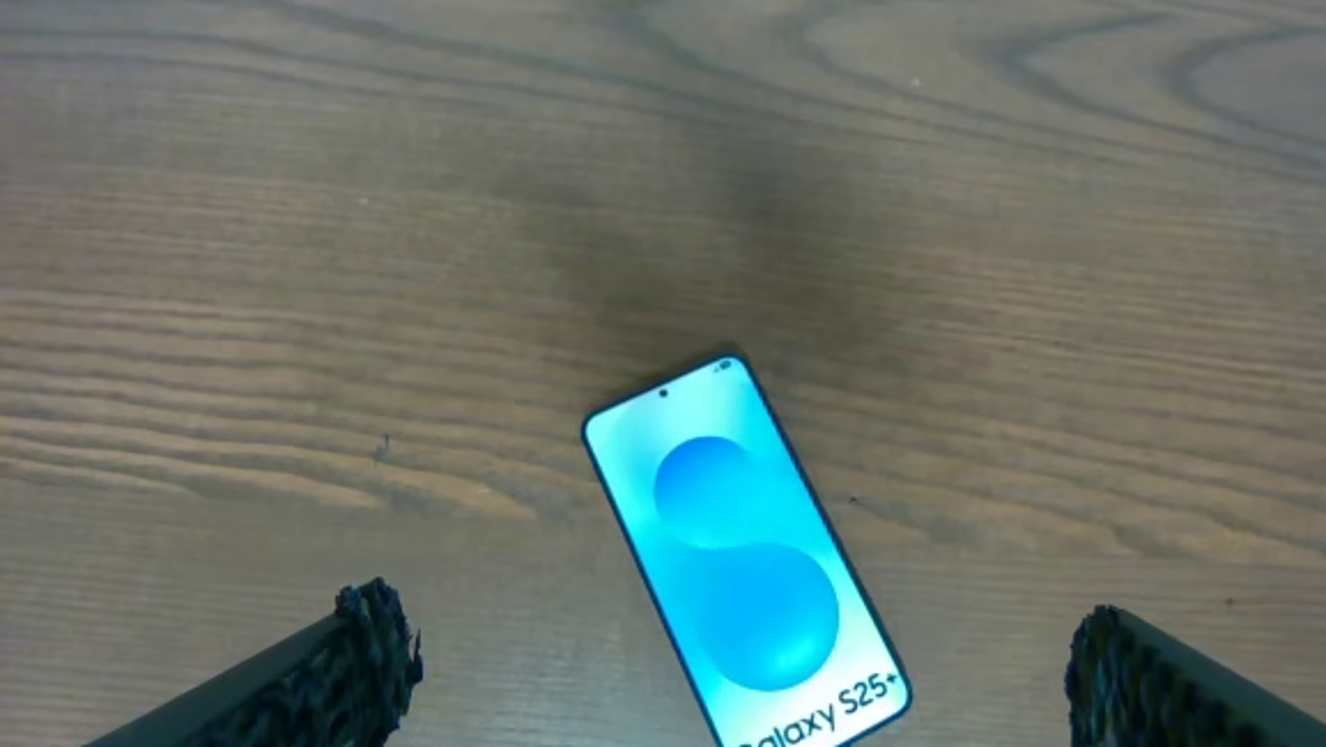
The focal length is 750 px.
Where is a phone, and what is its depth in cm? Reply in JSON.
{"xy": [798, 681], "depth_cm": 28.1}
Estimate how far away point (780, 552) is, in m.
0.293
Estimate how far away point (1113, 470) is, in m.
0.323
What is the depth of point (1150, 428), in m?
0.330
